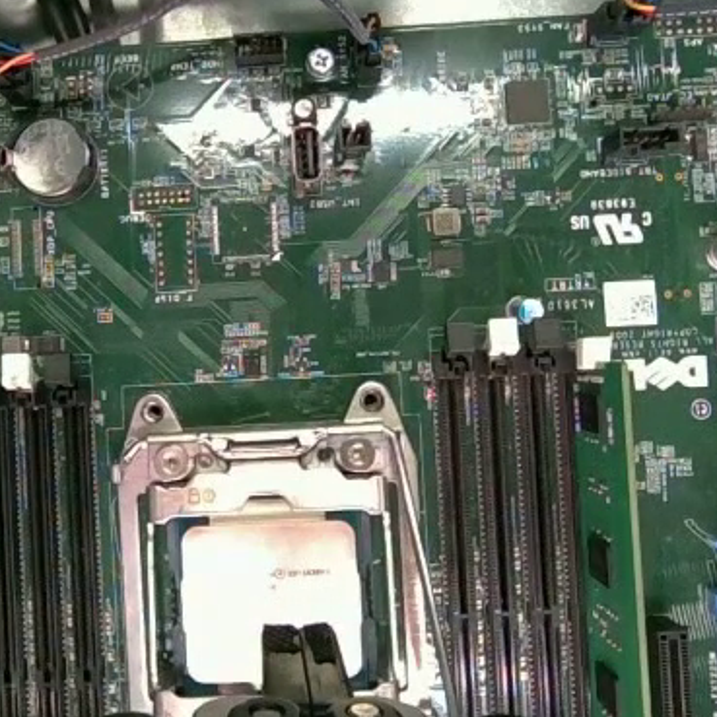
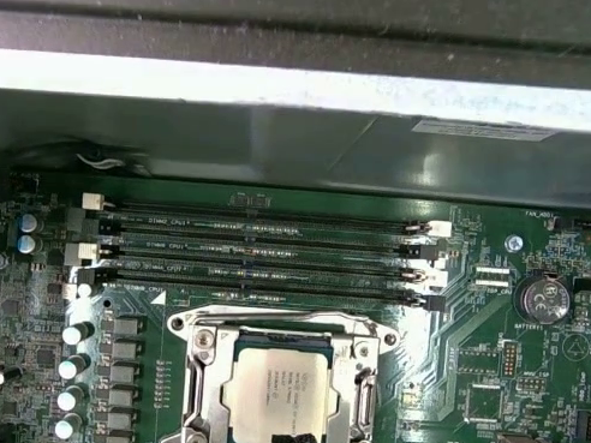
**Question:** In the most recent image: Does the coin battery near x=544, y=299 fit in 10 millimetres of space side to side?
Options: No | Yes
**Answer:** No

